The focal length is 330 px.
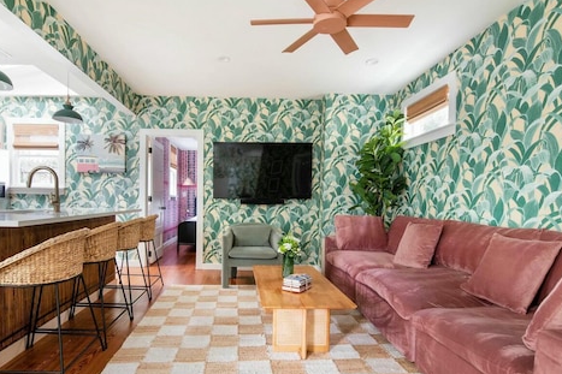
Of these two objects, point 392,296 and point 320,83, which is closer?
point 392,296

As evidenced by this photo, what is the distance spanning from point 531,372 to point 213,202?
14.0 feet

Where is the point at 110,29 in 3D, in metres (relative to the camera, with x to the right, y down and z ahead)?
(-1.62, -1.47, 3.05)

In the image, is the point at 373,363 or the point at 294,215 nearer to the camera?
the point at 373,363

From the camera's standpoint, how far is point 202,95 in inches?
199

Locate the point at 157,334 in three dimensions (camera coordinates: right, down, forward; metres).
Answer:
(-0.98, 1.17, 2.42)

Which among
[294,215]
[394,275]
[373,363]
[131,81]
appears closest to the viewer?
[373,363]

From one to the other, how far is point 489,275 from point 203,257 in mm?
3774

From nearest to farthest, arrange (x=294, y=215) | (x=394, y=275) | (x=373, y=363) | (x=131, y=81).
(x=373, y=363) < (x=394, y=275) < (x=131, y=81) < (x=294, y=215)

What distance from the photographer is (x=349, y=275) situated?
332 centimetres

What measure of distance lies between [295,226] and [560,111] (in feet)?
11.0

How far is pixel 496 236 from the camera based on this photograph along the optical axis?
98.1 inches

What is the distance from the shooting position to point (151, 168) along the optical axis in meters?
5.07

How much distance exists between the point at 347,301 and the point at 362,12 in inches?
92.3

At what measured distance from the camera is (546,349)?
1.24 meters

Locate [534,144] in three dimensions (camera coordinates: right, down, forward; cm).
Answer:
(186, -30, 272)

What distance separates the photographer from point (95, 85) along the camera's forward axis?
357cm

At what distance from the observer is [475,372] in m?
1.57

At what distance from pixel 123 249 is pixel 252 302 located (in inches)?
55.2

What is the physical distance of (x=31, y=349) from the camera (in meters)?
2.08

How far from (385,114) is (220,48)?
274cm

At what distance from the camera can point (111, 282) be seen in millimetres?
3738

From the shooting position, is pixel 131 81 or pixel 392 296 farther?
pixel 131 81
